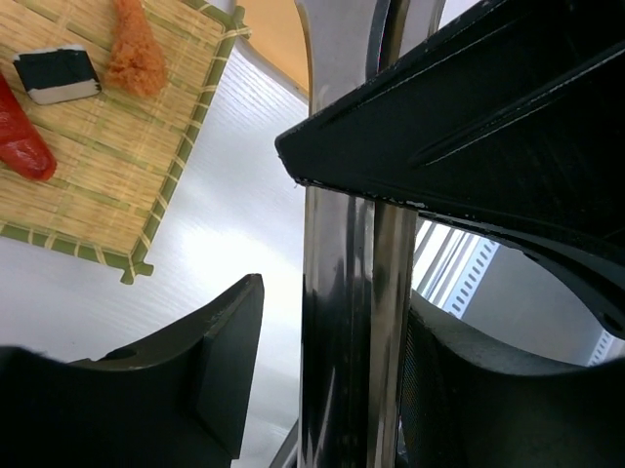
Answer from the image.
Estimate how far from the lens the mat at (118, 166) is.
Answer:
Around 280mm.
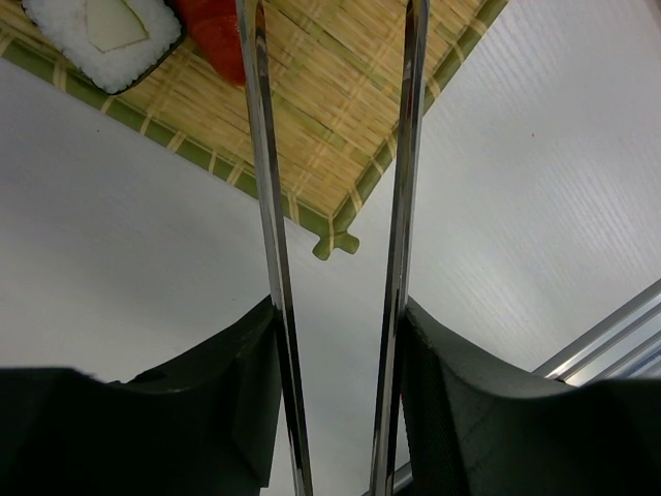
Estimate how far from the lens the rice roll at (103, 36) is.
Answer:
Around 144mm.
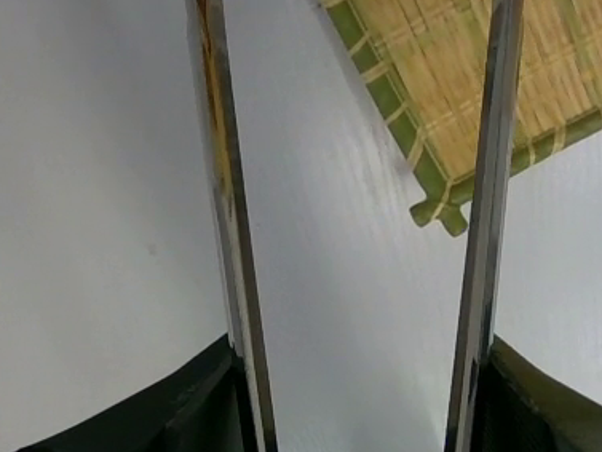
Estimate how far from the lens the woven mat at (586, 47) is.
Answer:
Around 232mm.
